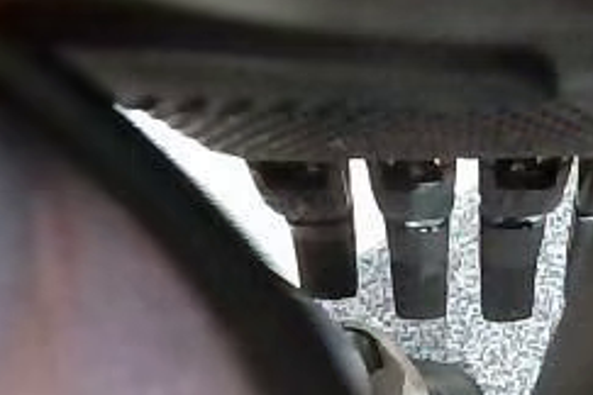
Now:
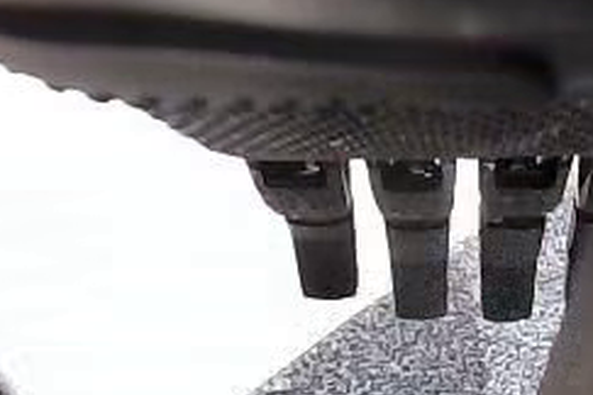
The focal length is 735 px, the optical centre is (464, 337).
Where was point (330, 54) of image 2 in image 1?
on the gripper
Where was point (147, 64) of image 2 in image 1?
on the gripper
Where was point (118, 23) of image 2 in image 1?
on the gripper
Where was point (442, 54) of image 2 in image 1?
on the gripper
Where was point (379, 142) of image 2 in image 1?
on the gripper
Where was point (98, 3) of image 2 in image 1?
on the gripper
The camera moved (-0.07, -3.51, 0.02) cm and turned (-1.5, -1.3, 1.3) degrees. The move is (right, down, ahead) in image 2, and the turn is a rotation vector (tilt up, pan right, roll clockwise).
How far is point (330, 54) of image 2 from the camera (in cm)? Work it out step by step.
Same point in image 1: it moves with the camera, so can't triangulate
Estimated depth ~ 5.8 cm
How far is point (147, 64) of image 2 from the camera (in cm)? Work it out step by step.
Same point in image 1: it moves with the camera, so can't triangulate
Estimated depth ~ 6.2 cm
